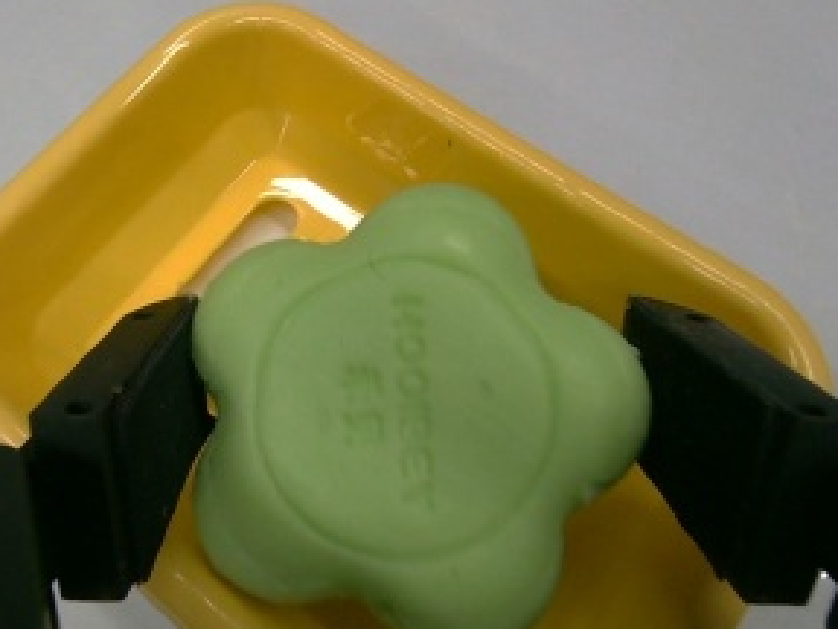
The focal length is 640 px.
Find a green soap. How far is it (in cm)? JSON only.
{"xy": [435, 397], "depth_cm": 8.2}
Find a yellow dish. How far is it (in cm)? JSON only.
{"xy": [263, 117], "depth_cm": 13.5}
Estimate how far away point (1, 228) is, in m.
0.106
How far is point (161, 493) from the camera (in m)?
0.075
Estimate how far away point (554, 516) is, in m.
0.080
